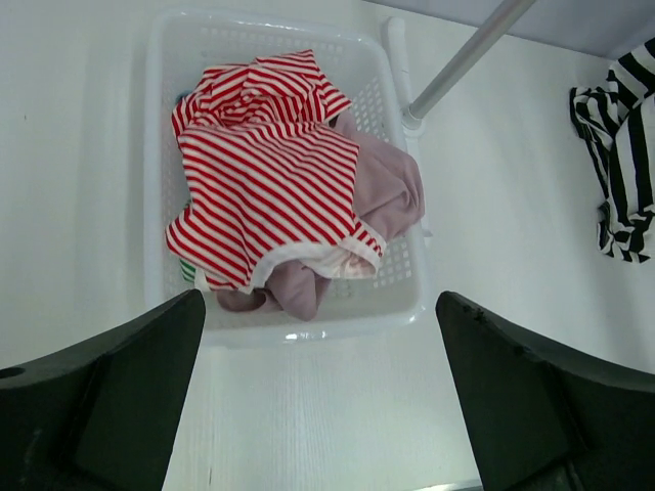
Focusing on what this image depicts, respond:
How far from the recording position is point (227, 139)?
345 millimetres

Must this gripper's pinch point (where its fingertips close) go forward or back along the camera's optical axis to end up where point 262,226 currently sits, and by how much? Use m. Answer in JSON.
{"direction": "forward", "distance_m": 0.177}

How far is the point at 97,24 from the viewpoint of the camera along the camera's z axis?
1.593ft

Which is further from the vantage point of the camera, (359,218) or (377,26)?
(377,26)

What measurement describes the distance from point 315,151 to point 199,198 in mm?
111

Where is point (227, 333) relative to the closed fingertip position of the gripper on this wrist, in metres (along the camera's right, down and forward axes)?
(-0.081, 0.050, 0.178)

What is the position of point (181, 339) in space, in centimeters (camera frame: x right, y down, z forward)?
(-4.6, 2.8, 12.5)

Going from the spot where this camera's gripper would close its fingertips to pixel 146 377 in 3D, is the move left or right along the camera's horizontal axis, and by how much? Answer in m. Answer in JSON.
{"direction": "left", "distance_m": 0.044}

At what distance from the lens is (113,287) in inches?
15.97

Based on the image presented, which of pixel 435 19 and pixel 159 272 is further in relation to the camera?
pixel 435 19

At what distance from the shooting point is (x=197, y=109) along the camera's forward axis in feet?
1.271

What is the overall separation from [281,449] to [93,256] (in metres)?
0.279

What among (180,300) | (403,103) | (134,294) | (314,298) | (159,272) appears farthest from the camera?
(403,103)

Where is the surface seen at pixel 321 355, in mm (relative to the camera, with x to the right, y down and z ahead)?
(-8, 120, 451)

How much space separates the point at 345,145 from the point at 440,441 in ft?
1.161

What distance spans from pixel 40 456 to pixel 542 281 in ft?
2.063

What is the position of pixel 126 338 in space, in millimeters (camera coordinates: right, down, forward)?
(-49, 22, 96)

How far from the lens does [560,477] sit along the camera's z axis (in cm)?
7.6

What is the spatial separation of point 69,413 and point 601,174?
2.686ft

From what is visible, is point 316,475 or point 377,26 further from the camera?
point 377,26

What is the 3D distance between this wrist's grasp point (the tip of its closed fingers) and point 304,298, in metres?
0.227

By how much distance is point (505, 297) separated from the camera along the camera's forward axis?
551mm

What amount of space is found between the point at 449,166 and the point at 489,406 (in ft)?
1.737

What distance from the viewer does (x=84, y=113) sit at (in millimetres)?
449

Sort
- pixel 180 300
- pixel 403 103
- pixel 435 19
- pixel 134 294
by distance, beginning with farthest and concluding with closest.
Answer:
pixel 435 19, pixel 403 103, pixel 134 294, pixel 180 300

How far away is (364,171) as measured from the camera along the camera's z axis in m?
0.409

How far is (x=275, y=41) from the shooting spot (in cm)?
45.1
